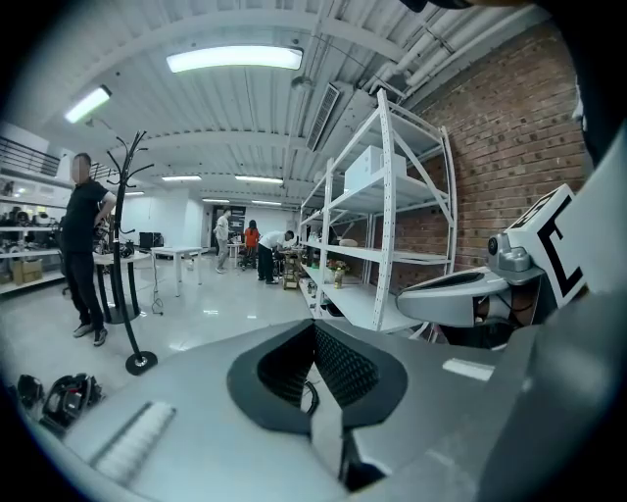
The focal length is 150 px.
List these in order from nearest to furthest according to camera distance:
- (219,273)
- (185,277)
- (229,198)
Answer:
(185,277), (219,273), (229,198)

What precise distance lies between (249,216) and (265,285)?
3.31 meters

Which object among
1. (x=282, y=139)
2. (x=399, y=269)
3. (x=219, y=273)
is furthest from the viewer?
(x=219, y=273)

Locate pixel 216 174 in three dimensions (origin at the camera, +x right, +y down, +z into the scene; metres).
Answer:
(-2.883, -2.210, 3.686)

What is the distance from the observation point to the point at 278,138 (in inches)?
86.54

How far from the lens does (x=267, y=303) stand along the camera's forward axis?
223.7cm

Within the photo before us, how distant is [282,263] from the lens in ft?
13.75

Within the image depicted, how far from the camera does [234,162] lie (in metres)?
3.15

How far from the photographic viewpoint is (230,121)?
175.4 cm

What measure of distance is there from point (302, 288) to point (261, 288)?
883 mm

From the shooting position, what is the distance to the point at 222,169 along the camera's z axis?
11.276ft

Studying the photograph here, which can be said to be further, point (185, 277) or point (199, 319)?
point (185, 277)

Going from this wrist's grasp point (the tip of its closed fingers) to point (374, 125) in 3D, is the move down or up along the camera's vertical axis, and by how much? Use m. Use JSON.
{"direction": "up", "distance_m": 0.846}

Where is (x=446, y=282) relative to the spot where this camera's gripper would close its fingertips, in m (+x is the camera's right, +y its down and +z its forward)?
(0.135, -0.016, 0.015)

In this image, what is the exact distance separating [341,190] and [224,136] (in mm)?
2237

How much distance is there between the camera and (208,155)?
2680mm

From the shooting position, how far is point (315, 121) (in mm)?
1625

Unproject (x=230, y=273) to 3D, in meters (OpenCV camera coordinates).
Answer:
(-2.257, 0.693, 3.742)

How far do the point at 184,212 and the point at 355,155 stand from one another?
233.13 inches

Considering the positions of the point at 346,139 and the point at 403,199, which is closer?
the point at 403,199

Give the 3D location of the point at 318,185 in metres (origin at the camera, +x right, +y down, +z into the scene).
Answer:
(0.085, -0.856, 1.940)

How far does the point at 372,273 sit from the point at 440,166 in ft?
4.18

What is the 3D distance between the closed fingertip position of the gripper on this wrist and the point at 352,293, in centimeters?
128.9

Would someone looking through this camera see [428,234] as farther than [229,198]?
No

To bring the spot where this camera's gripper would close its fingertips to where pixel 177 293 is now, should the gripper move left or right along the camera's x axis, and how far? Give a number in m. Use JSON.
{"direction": "left", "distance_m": 2.192}

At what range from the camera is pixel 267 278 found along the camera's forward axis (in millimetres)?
3301

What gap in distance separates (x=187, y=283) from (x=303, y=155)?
3.67 meters
